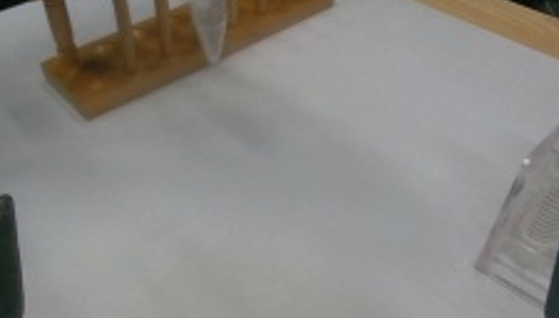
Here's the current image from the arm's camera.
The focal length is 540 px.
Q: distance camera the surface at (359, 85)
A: 15.5 in
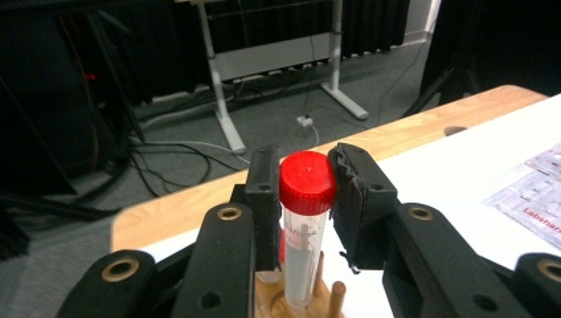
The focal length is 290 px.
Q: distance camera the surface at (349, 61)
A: 92.8 in
